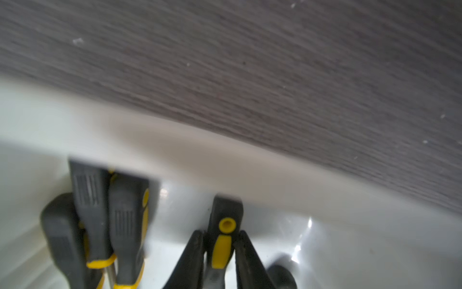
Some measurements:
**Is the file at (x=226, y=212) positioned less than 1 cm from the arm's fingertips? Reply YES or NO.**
NO

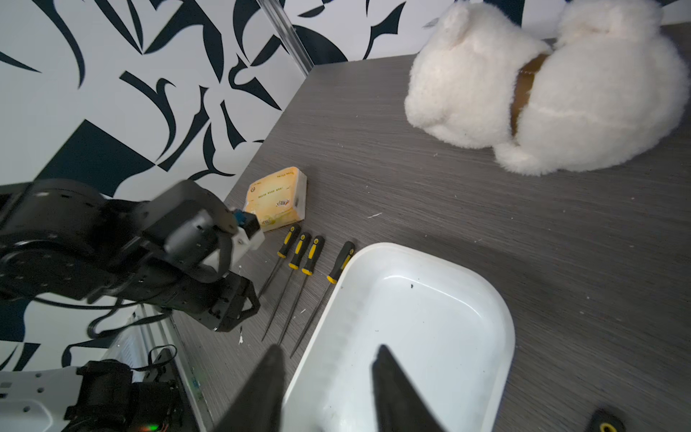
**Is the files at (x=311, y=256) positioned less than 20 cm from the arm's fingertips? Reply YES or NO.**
NO

